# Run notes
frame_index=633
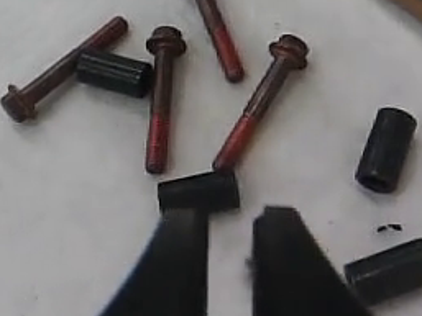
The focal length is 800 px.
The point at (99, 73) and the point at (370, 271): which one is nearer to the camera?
The point at (370, 271).

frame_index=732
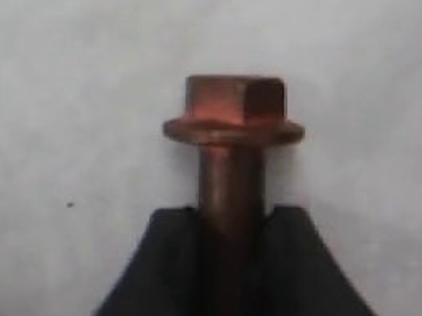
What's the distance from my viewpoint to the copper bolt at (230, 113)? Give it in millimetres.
Approx. 111mm.

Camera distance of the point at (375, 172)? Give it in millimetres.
Approx. 130mm.

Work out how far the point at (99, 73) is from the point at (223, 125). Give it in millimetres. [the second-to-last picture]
Approx. 66mm.

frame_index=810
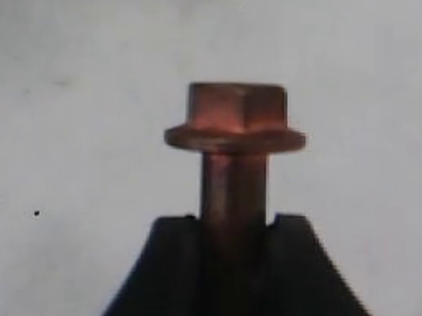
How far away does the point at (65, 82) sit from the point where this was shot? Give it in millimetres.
Approx. 378mm.

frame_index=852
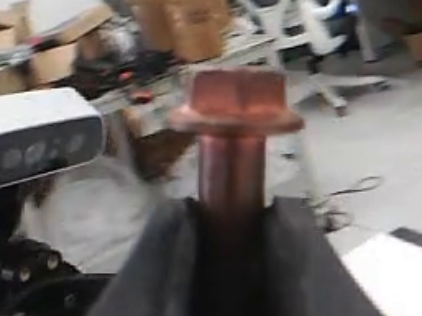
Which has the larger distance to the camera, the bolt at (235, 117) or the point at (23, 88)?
The point at (23, 88).

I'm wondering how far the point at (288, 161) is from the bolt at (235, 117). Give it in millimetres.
Approx. 2556mm.

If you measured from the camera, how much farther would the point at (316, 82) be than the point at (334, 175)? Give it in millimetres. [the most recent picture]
Approx. 886mm.

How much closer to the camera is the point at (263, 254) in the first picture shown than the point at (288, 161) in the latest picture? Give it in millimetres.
2548mm.

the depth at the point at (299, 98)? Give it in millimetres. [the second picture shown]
Approx. 129mm.

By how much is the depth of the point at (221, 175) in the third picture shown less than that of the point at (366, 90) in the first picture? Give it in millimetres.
263mm.

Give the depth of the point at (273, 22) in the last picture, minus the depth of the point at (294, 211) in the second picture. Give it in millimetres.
3310mm.

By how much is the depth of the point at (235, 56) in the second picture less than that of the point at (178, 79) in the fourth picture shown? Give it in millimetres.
2290mm.

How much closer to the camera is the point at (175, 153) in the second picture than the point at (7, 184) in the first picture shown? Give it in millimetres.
252mm.

